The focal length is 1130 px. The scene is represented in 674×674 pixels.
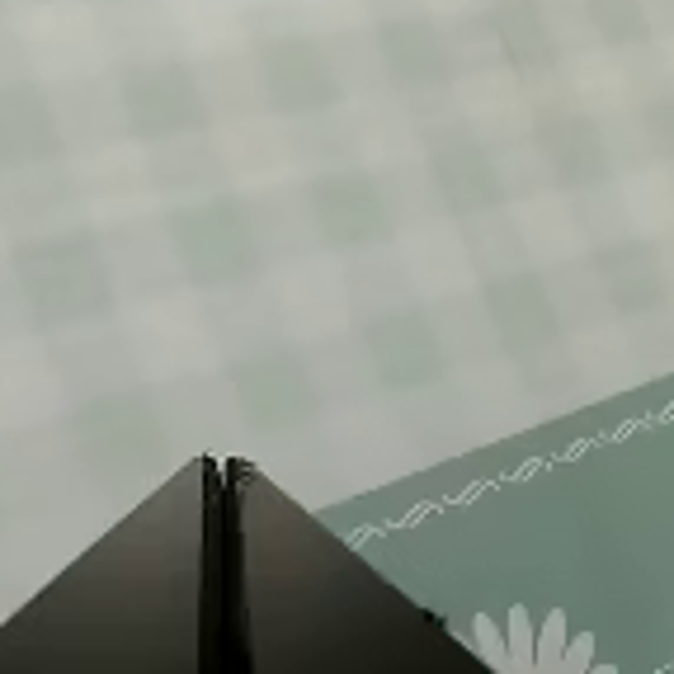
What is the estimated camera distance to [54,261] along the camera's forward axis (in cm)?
49.5

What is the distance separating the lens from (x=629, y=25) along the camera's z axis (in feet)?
2.308

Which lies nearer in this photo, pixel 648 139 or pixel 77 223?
pixel 77 223

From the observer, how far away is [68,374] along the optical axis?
0.485m

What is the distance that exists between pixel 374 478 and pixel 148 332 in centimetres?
12.8

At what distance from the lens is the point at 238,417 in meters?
0.516

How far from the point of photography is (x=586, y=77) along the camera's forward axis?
675 millimetres

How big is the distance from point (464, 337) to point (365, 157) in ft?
0.345

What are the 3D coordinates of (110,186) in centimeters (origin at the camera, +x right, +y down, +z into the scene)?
(-10.4, -7.0, 51.7)

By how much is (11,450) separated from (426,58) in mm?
315

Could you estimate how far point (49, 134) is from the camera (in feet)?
1.672

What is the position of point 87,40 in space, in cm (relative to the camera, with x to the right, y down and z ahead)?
(-11.9, -14.2, 53.2)

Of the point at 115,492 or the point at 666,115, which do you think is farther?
the point at 666,115

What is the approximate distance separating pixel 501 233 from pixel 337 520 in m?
0.188

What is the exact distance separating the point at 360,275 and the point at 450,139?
10.3 cm

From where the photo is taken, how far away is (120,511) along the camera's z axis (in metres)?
0.480

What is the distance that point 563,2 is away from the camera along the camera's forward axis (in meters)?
0.684

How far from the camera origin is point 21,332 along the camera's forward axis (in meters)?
0.480

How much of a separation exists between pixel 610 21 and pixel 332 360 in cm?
30.2

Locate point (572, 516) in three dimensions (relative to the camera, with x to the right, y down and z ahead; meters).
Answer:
(0.118, 0.090, 0.584)
